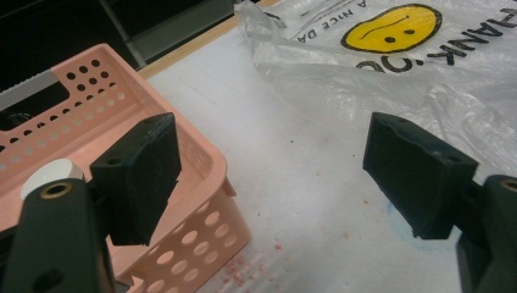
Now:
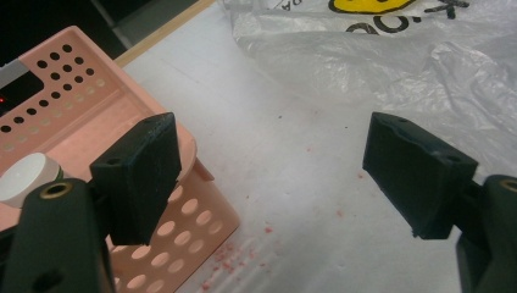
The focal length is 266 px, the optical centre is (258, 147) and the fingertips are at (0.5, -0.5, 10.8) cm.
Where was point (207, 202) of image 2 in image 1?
[227, 215]
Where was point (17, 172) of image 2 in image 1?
[44, 176]
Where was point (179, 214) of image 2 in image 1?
[203, 225]
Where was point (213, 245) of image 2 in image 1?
[226, 258]
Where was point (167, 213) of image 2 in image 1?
[192, 222]
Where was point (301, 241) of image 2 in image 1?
[309, 259]
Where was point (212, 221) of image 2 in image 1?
[228, 234]
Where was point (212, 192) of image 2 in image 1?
[232, 207]
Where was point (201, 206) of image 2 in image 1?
[222, 219]
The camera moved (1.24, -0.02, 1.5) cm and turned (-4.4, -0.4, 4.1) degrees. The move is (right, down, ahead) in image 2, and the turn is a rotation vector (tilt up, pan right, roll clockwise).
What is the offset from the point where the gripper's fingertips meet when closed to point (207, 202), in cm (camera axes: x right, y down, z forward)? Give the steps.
In image 1: (227, 215)
Lens distortion: small
With the camera's turn undone = (227, 215) rotated by (4.4, 0.4, -4.1) degrees = (234, 196)
Shift in x = 234 − 207 = 27 px
Pixels from centre = 234 − 258 = -24 px
Depth = (focal length × move right − pixels from centre × move ahead) / shift = (266 × 1.24 − (-24) × 1.5) / 27 = (329.84 − (-36)) / 27 = 365.84 / 27 = 13.5 cm
Right of the camera = (x − centre x) × depth / focal length = (207 − 258) × 13.5 / 266 = -2.6 cm
Down from the camera = (y − centre y) × depth / focal length = (202 − 147) × 13.5 / 266 = 2.8 cm
From the fingertips = (right, down, depth) − fingertips = (-2.6, 2.8, 13.5) − (0.5, -0.5, 10.8) = (-3.1, 3.3, 2.7) cm
Between the fingers? no
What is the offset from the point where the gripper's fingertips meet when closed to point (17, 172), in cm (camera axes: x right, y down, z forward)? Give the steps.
In image 1: (44, 176)
Lens distortion: small
With the camera's turn undone = (44, 176) rotated by (4.4, 0.4, -4.1) degrees = (50, 170)
Shift in x = 50 − 17 = 33 px
Pixels from centre = 50 − 258 = -208 px
Depth = (focal length × move right − pixels from centre × move ahead) / shift = (266 × 1.24 − (-208) × 1.5) / 33 = (329.84 − (-312)) / 33 = 641.84 / 33 = 19.4 cm
Right of the camera ≈ -17.8 cm
Down from the camera ≈ 1.9 cm
From the fingertips = (right, down, depth) − fingertips = (-17.8, 1.9, 19.4) − (0.5, -0.5, 10.8) = (-18.3, 2.4, 8.6) cm
Between the fingers? no
